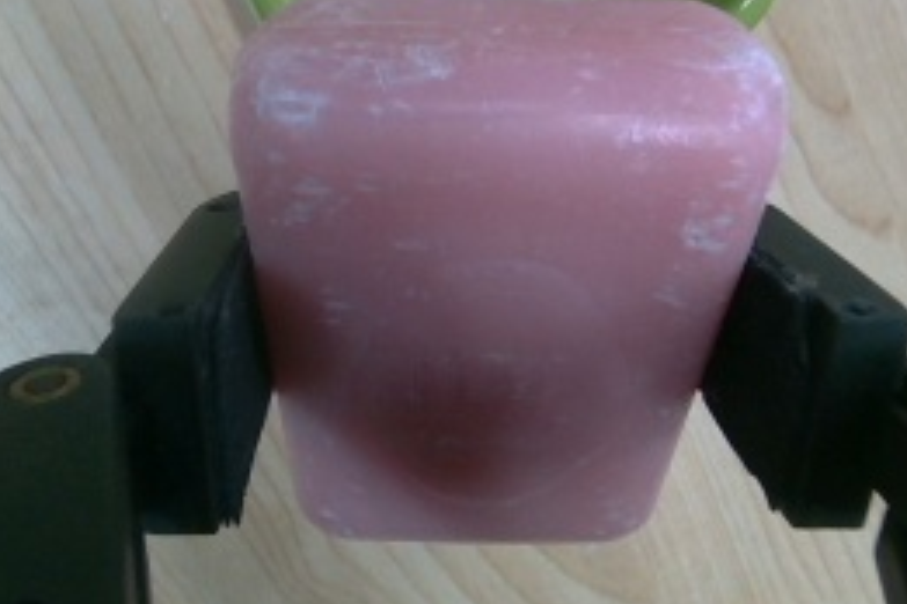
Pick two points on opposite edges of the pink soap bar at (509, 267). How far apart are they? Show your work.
Real size ≈ 4.4 cm
Edge pixels: (258, 267), (741, 267)
Apparent size = 741 - 258 = 483 px
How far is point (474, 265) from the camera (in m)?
0.066
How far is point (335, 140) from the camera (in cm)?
6.4
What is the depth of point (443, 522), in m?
0.092
